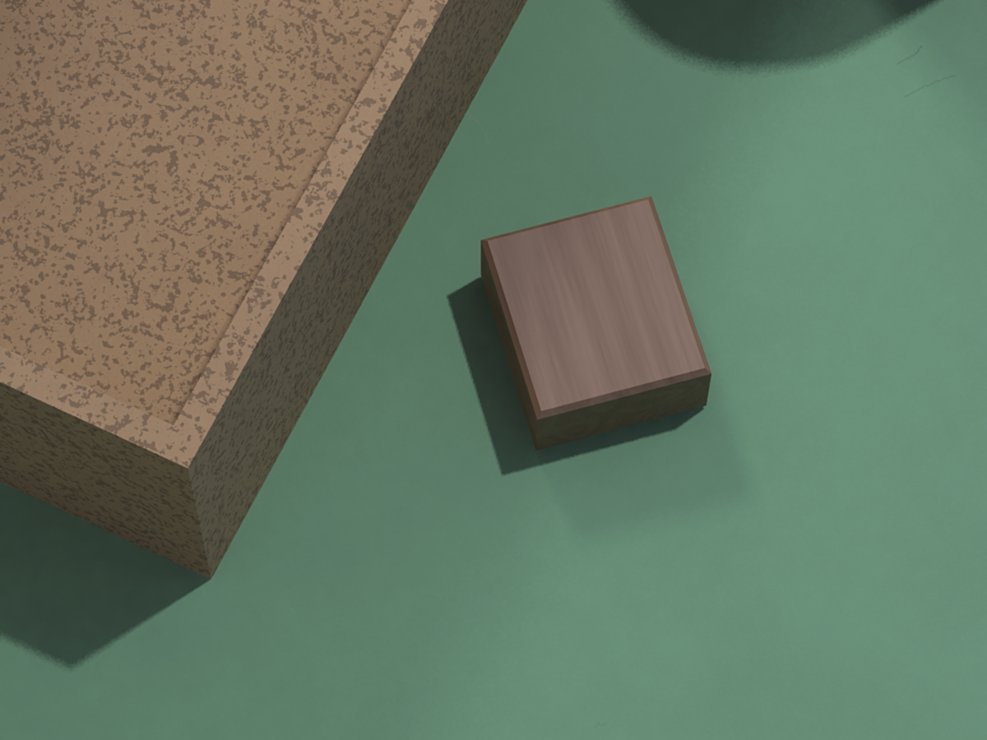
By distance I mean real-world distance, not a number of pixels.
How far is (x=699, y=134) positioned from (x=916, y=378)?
0.285 ft

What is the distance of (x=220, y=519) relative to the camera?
2.696 ft

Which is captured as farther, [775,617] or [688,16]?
[688,16]

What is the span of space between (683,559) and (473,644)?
0.056 metres

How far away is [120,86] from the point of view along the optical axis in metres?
0.889

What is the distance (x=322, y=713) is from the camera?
0.826 m

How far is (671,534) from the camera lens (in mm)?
844

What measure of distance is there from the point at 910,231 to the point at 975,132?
0.034 m

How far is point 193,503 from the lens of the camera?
0.791m

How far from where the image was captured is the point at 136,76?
0.890m

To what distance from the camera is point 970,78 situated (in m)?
0.894

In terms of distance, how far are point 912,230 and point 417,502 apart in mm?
147

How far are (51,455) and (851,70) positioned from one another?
0.238 meters

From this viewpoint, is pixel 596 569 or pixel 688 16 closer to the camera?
pixel 596 569

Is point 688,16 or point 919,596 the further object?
point 688,16

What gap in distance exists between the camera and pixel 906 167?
884 mm

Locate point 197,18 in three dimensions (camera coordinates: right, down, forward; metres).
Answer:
(-0.078, -0.092, 0.897)

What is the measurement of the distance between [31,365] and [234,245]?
0.342 feet

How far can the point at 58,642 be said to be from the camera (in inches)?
32.77

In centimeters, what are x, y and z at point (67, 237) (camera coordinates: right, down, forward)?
(-10.9, -3.4, 87.2)

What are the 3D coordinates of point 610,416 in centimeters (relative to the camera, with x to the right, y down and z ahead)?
(2.9, 1.1, 84.4)
